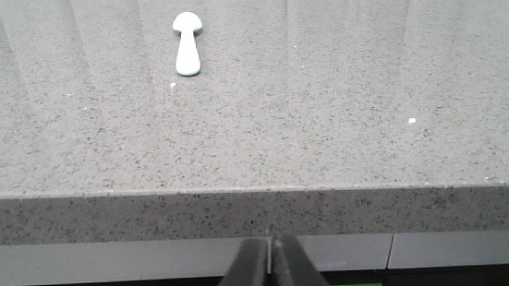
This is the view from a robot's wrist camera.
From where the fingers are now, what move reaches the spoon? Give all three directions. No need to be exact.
left 8 centimetres, up 2 centimetres and forward 42 centimetres
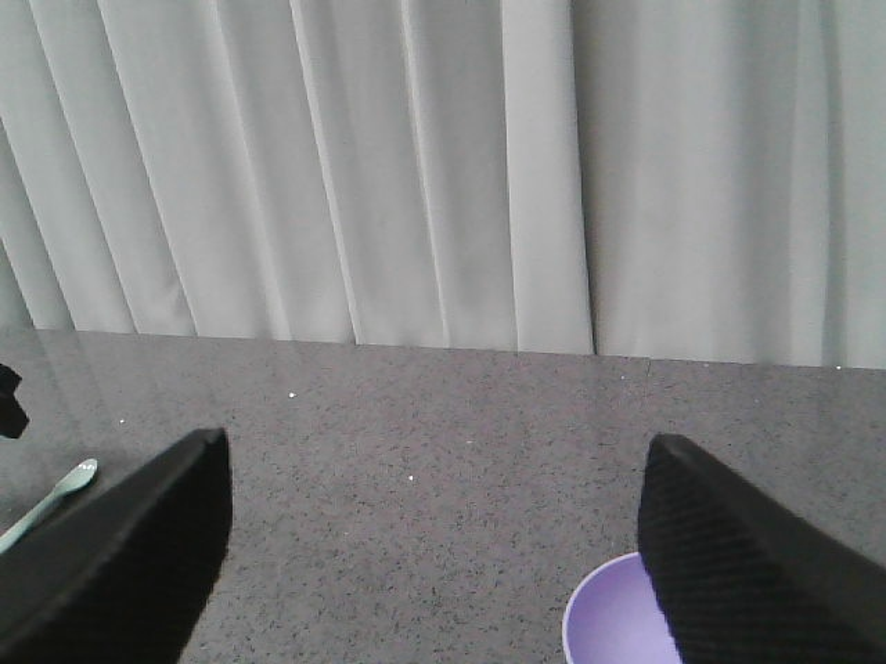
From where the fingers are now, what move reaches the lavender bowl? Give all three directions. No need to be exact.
right 11 centimetres, down 26 centimetres and forward 23 centimetres
